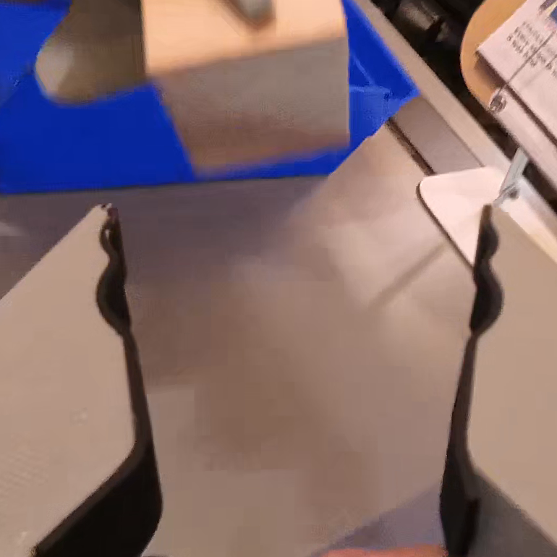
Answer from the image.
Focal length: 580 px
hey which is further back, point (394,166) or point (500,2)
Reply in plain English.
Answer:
I think point (394,166).
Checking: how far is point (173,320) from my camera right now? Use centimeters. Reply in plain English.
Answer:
Point (173,320) sits about 33.6 cm away.
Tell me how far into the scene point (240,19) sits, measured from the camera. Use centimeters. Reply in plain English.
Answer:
11.4 cm.
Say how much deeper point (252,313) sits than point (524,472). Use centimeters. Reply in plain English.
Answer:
About 29.7 cm further away.
